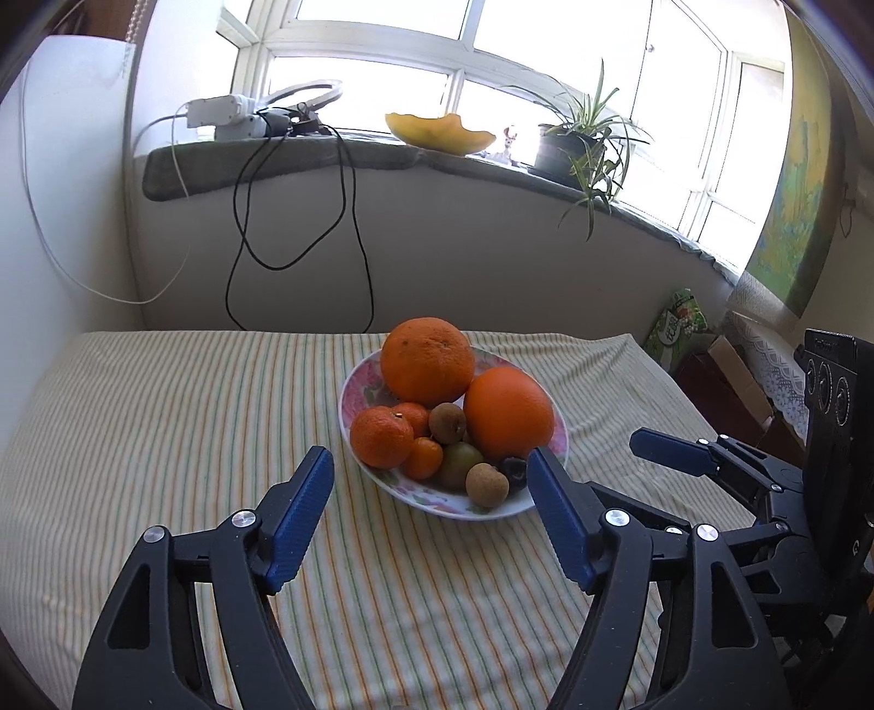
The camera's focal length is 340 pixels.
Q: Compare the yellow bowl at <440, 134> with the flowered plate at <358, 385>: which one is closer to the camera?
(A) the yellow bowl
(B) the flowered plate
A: (B) the flowered plate
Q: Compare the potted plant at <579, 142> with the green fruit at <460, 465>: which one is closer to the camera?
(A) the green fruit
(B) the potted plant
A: (A) the green fruit
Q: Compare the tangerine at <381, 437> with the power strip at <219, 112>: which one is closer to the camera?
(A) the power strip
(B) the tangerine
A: (B) the tangerine
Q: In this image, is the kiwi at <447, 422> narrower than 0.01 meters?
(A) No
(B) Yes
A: (A) No
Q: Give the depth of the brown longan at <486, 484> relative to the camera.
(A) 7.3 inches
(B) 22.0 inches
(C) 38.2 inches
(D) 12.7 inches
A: (A) 7.3 inches
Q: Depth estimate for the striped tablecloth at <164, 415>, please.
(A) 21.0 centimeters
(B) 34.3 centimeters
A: (A) 21.0 centimeters
